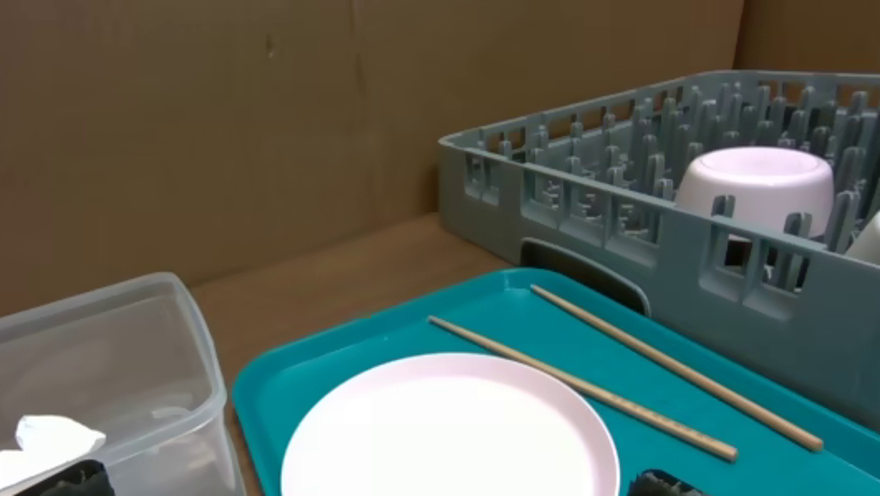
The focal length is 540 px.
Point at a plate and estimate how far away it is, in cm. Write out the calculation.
Position in the image: (449, 475)
Endpoints: (282, 475), (618, 475)
Size in the image = 618 - 282 = 336 px
Physical size ~ 18.2 cm
Distance from the camera = focal length * physical size / size in the image = 540 * 18.2 / 336 = 29.2 cm
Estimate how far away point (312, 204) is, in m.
0.629
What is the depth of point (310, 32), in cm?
55.5
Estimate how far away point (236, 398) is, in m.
0.386
